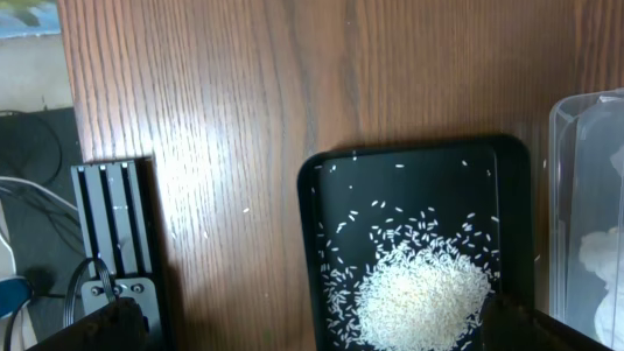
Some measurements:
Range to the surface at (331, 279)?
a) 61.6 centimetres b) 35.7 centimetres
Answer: b)
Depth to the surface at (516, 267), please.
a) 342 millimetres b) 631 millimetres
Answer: a)
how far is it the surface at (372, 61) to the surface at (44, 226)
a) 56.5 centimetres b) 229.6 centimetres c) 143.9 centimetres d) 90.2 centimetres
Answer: c)
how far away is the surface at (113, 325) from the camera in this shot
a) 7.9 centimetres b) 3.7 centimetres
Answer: a)
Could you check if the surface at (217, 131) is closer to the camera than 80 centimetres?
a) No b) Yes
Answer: b)
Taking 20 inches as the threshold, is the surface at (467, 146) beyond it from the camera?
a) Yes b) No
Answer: b)
